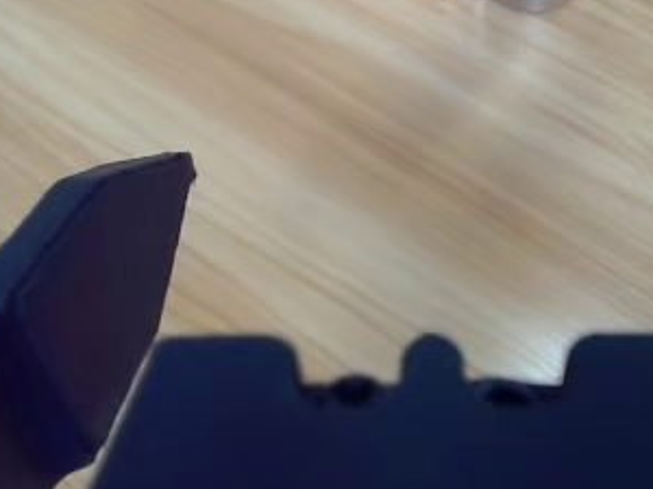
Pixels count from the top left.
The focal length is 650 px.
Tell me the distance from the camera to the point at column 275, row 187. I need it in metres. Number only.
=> 0.372
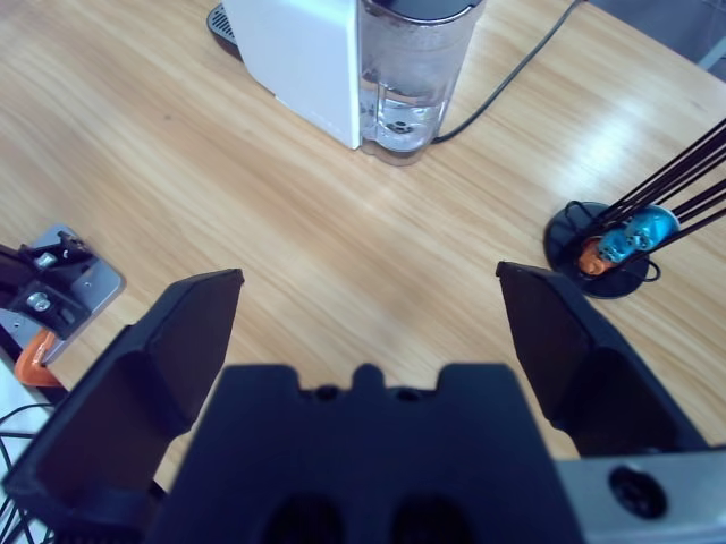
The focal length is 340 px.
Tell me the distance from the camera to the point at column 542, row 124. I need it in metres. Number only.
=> 0.412
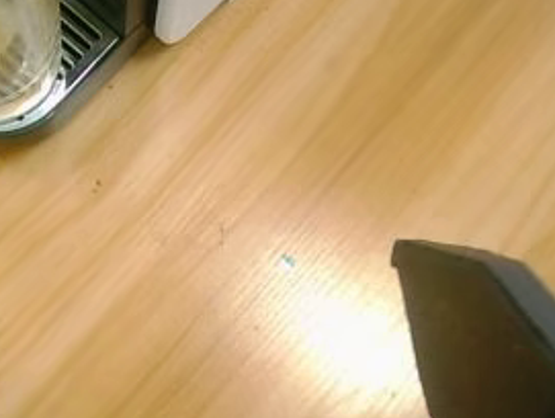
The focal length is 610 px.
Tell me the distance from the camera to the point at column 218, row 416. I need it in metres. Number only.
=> 0.253
